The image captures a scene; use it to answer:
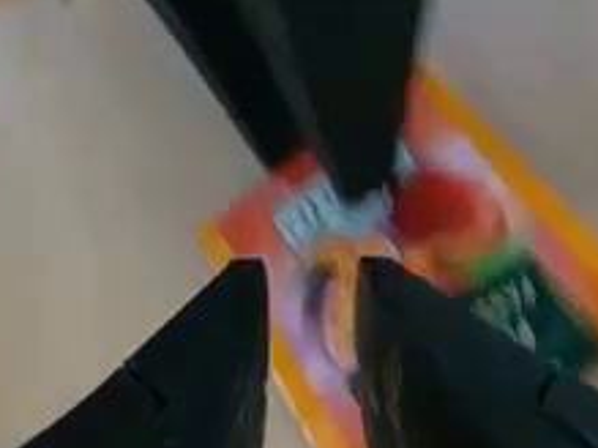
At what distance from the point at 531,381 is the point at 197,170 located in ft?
0.500

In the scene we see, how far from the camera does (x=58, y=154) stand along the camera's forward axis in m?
0.238

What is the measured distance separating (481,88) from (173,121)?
79 millimetres

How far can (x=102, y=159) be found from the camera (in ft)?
0.759

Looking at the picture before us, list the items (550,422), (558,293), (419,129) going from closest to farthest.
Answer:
1. (550,422)
2. (558,293)
3. (419,129)

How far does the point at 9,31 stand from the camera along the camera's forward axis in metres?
0.273

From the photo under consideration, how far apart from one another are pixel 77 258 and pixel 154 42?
67 mm

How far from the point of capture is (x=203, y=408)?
0.068 meters

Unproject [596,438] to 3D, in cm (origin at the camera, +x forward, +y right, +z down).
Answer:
(6.5, 2.1, 1.5)

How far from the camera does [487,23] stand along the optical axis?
0.677ft

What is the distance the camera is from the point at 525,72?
7.75 inches

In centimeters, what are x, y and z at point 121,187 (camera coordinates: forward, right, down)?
(22.5, -4.6, -1.0)

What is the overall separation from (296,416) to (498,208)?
0.057 m

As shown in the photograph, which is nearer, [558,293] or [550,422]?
[550,422]

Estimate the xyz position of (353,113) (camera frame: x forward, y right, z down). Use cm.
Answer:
(17.0, 1.0, -2.1)

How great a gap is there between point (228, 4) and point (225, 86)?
0.018 m

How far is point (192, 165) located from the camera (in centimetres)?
21.9

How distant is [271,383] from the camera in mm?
73

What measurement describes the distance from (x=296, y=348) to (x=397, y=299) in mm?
90

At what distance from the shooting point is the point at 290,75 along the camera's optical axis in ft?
0.533

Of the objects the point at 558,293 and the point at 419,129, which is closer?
the point at 558,293

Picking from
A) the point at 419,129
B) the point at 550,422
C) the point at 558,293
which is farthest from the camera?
the point at 419,129
